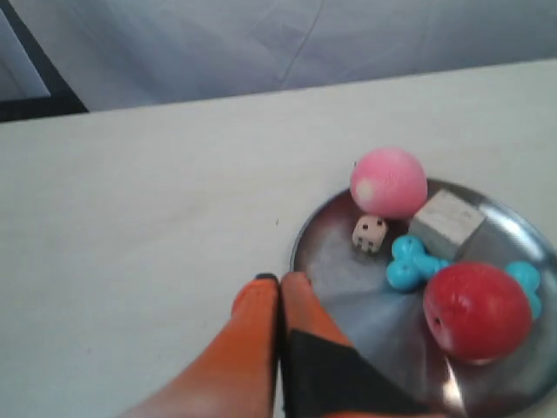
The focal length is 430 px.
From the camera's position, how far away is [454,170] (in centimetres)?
51.5

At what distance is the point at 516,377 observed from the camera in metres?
0.357

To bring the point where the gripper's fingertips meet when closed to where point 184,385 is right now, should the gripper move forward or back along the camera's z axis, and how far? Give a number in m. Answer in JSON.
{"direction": "back", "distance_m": 0.053}

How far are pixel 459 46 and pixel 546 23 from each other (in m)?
0.139

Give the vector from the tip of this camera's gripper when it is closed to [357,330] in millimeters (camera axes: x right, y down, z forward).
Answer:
(71, 95, 270)

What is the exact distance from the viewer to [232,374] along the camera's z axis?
7.0 cm

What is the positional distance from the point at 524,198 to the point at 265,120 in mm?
328

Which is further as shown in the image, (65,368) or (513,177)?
(513,177)

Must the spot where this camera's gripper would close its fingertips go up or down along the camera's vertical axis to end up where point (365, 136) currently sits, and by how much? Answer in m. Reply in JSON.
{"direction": "up", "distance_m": 0.102}

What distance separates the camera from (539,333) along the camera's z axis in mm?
381

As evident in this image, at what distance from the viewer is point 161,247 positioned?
0.459 meters

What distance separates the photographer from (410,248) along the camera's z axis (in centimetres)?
41.4

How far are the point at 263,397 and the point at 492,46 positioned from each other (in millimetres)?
822

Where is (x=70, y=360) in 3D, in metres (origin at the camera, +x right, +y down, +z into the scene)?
(-0.184, 0.153, 0.386)

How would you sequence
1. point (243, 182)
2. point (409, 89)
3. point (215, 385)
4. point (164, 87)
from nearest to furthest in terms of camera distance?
point (215, 385) < point (243, 182) < point (409, 89) < point (164, 87)

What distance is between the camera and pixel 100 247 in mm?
462

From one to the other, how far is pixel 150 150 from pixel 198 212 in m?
0.127

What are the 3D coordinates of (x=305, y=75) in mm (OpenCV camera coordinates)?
(50, -204, 766)

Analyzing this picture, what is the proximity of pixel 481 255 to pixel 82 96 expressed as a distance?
0.712 meters

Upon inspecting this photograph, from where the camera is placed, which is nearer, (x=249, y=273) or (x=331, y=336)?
(x=331, y=336)

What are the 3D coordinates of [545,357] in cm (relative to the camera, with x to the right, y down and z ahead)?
(22.7, 14.2, 36.6)

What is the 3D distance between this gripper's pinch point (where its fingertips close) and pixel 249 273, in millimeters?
321

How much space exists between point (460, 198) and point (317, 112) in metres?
0.223

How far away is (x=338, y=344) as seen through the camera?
81 millimetres

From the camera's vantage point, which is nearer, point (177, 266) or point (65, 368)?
point (65, 368)

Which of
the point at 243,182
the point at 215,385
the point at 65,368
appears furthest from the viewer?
the point at 243,182

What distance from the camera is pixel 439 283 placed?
1.163 feet
